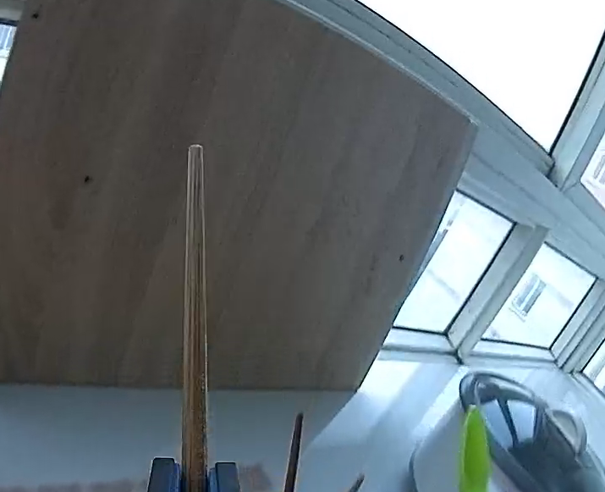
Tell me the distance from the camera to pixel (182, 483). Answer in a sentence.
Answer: I'd say 4.2 in.
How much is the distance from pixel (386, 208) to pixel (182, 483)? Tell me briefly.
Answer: About 21.6 in, straight-line.
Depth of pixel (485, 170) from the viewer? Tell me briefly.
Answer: About 30.5 in.
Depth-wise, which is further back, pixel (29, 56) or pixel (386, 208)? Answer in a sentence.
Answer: That would be pixel (386, 208).
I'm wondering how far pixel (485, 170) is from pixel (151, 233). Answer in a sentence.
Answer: They're about 21.2 in apart.
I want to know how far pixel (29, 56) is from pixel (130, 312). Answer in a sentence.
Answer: I get 10.2 in.
